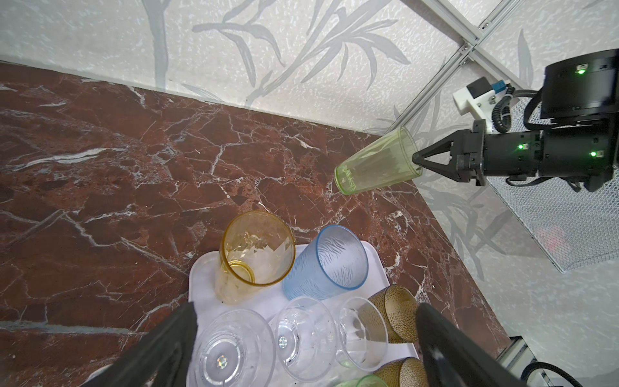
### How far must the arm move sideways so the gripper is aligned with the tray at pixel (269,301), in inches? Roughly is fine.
2 in left to line up with the tray at pixel (269,301).

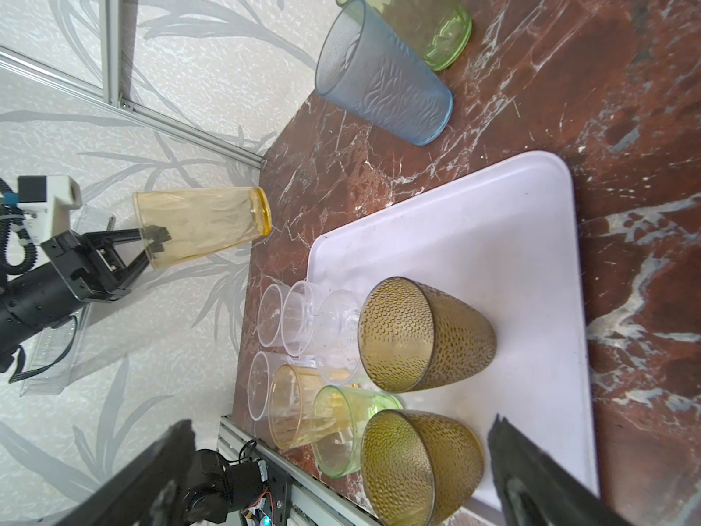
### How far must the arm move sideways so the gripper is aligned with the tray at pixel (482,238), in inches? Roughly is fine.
5 in right to line up with the tray at pixel (482,238).

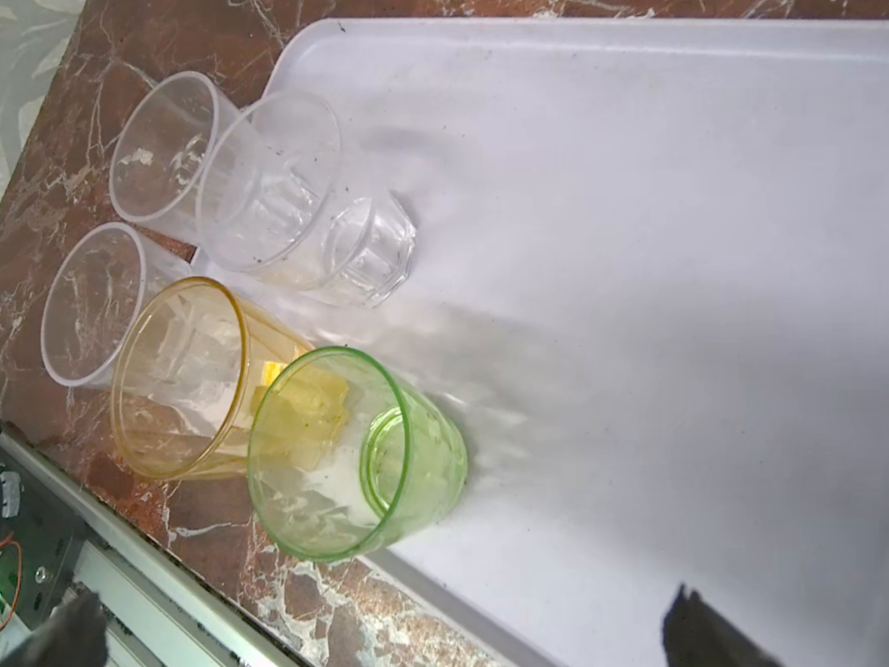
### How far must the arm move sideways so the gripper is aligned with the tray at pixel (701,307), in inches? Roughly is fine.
5 in right to line up with the tray at pixel (701,307).

